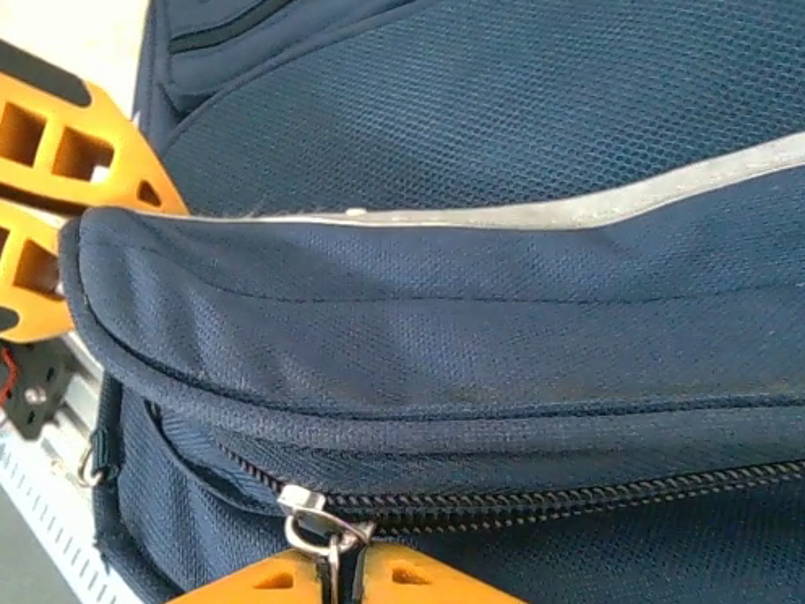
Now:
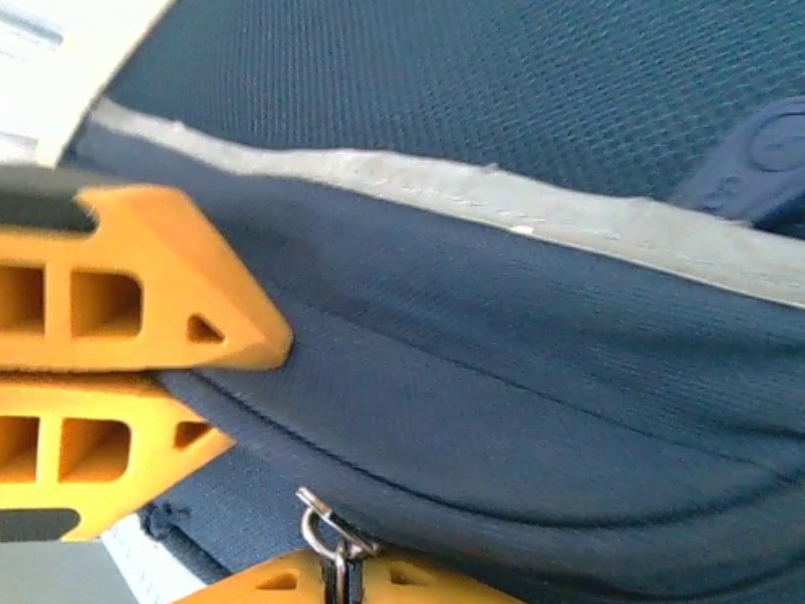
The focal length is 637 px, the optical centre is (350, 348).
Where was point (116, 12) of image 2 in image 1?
out of view
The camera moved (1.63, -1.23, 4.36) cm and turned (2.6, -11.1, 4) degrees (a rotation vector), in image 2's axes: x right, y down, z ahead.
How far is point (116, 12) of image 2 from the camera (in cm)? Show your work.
Match in image 1: out of view, so can't triangulate
Estimated depth ≈ 50.1 cm
